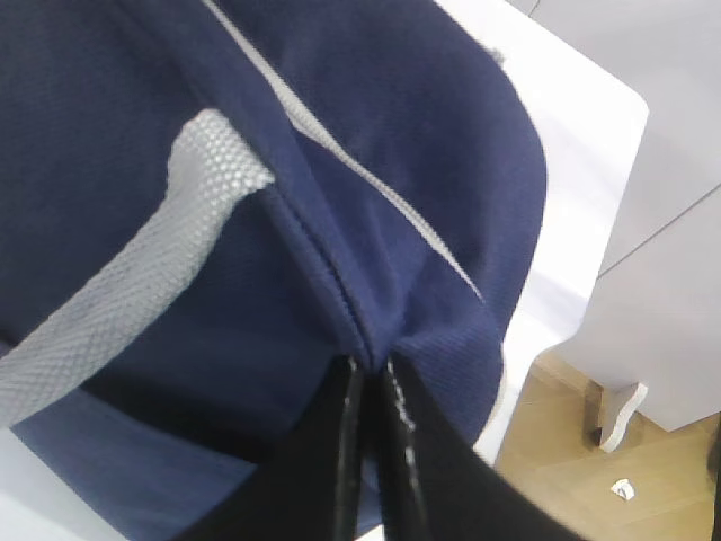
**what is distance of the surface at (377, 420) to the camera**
3.9in

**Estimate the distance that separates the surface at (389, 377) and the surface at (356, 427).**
0.6in

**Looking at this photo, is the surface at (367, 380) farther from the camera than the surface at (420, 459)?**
yes

